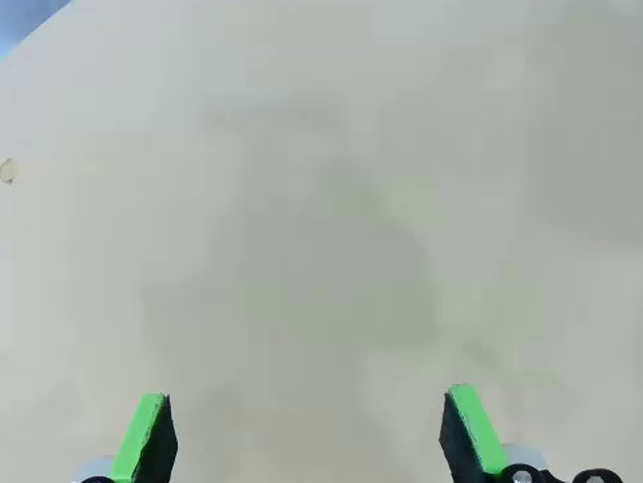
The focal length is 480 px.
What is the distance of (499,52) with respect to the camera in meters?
0.271

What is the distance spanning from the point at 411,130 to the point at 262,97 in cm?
8.9

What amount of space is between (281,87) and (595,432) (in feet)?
0.887

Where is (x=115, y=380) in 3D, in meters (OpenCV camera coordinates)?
(-0.120, 0.080, 0.256)

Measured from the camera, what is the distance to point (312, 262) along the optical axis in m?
0.258

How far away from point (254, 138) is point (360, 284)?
0.103 m

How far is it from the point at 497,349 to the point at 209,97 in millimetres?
220

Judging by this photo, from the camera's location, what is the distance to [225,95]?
280 millimetres

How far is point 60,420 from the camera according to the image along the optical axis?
0.255 meters

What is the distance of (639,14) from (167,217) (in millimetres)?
351

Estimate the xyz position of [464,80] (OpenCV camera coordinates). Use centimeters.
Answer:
(8.5, -9.5, 26.9)

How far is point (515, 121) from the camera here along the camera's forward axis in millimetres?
262

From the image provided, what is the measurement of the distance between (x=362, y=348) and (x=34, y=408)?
211 mm

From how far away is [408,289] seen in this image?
9.90 inches

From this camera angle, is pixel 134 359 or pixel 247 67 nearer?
pixel 134 359

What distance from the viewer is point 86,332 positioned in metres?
0.263

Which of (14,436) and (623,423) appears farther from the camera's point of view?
(14,436)

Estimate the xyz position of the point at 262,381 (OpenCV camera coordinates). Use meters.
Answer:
(-0.031, 0.075, 0.250)

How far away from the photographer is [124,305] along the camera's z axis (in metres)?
0.263

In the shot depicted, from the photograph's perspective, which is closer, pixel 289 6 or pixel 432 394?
pixel 432 394

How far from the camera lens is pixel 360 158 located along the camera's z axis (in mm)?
266
